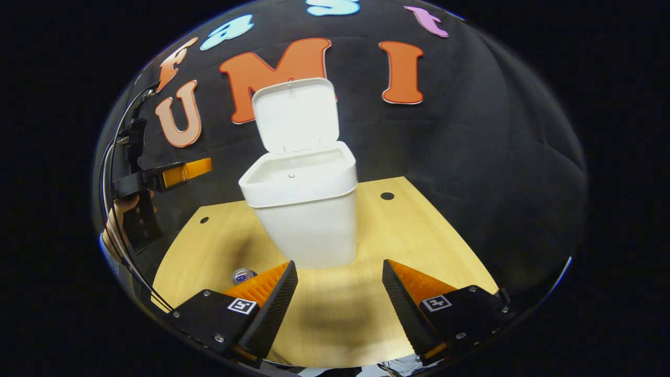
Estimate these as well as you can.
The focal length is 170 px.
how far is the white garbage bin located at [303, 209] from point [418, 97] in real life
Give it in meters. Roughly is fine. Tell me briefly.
It's about 0.55 meters.

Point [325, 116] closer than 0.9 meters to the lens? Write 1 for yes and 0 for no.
1

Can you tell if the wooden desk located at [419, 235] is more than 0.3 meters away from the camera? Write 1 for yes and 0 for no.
1

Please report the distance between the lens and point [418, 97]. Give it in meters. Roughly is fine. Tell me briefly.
Around 0.44 meters.

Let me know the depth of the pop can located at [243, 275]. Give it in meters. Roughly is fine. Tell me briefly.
About 0.26 meters.

